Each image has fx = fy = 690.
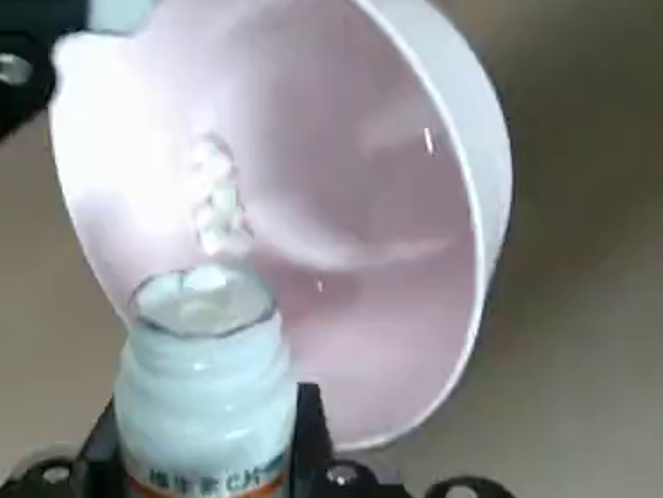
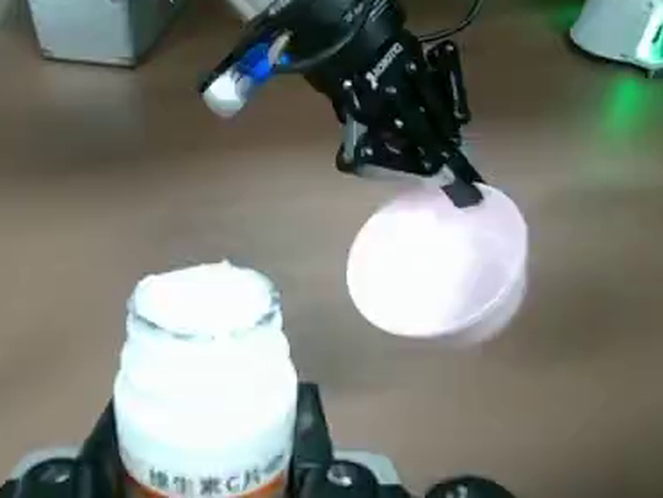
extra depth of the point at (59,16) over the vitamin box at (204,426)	832 mm.
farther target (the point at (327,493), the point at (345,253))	The point at (345,253).
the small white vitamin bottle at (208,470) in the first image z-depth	111 mm.
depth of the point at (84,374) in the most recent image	602 mm.
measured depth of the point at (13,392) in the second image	584 mm.
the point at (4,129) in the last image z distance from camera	869 mm.
